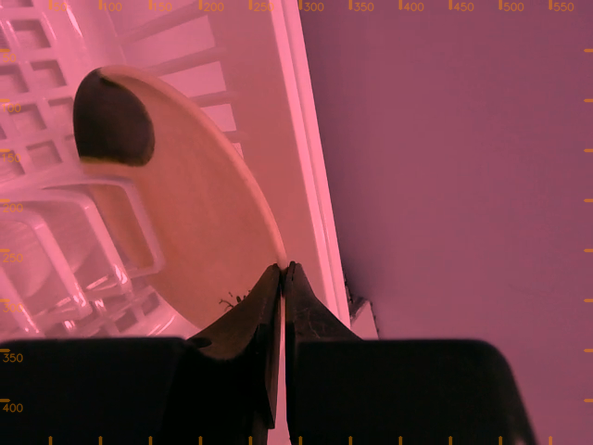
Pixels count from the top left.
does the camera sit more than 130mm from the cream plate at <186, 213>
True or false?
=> true
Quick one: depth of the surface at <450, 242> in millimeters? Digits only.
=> 431
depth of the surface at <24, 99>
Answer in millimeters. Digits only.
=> 204
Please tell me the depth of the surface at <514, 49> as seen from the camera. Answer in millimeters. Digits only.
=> 296
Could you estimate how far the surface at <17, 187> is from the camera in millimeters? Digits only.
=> 204
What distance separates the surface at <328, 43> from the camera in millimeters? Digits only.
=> 385
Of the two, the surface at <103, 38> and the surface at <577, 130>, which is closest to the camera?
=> surface at <103, 38>
